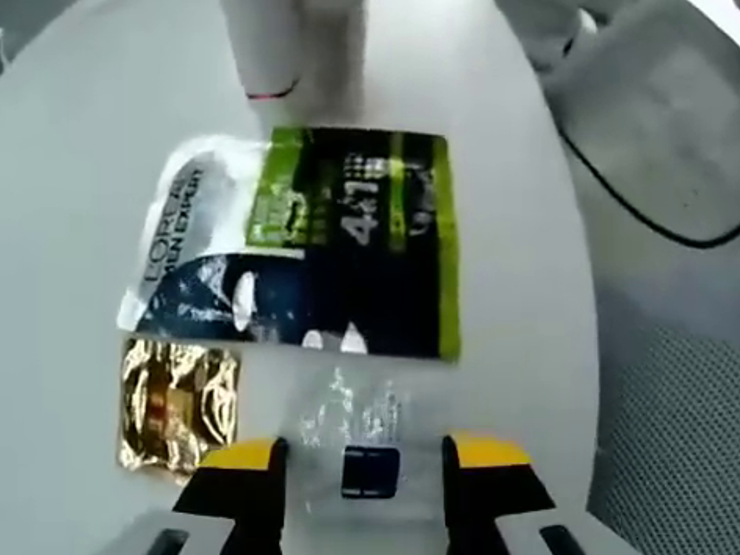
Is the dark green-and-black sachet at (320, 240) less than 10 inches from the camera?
yep
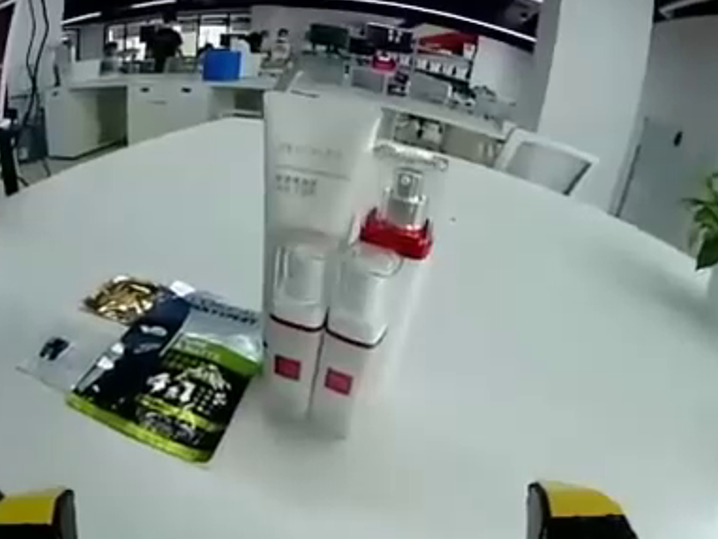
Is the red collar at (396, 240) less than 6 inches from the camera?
nope
